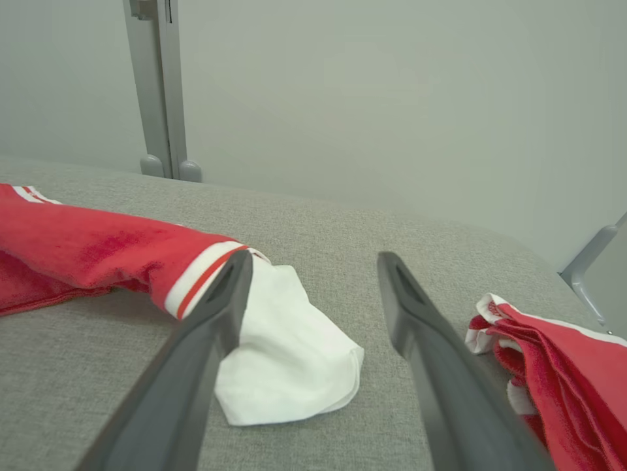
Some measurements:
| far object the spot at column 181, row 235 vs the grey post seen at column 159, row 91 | the grey post seen at column 159, row 91 |
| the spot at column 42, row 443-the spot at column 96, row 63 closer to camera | the spot at column 42, row 443 |
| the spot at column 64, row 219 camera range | 15.3cm |
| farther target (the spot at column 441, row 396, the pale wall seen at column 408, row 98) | the pale wall seen at column 408, row 98 |
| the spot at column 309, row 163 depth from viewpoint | 61.7cm |
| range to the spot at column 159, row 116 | 55.9cm |
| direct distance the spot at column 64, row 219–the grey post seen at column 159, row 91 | 47.0cm |
